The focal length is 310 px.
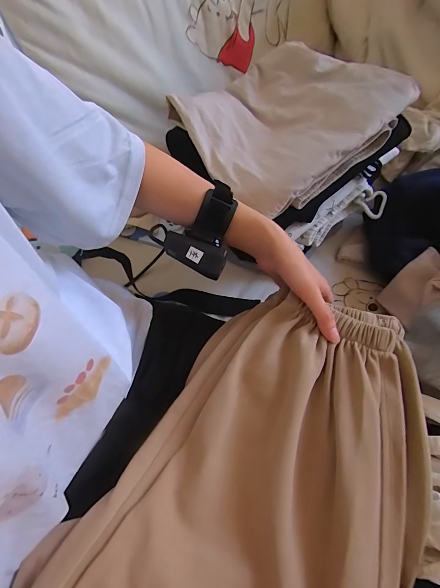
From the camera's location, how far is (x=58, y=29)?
0.384m

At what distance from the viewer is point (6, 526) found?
21.0 centimetres

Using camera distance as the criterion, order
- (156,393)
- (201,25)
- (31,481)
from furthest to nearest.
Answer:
(201,25) → (156,393) → (31,481)

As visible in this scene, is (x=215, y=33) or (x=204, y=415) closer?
(x=204, y=415)

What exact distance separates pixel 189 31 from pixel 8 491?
0.625 m

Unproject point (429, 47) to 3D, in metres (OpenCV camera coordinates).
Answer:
(0.345, -0.405, 0.515)

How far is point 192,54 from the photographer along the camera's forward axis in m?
0.514

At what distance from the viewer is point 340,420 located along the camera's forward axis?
0.959 feet

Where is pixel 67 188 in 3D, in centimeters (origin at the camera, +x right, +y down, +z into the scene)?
(-12.0, -8.3, 24.6)

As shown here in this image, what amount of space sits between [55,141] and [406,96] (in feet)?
1.233

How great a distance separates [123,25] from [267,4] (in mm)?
289

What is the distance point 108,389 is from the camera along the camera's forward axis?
28.7 cm

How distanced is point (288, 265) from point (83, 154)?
0.719ft

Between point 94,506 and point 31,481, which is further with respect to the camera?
point 94,506

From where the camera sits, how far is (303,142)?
384 mm

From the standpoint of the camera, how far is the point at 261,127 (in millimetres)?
434

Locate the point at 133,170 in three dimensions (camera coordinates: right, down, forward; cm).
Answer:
(-8.2, -11.7, 29.9)

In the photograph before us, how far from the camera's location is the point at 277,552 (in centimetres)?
26.9

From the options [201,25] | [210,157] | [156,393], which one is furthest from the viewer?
[201,25]

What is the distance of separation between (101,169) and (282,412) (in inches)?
11.12

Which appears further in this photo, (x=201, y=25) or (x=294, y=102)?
(x=201, y=25)

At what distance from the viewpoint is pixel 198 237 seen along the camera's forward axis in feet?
1.112

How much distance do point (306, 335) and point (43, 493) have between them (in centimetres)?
26.6
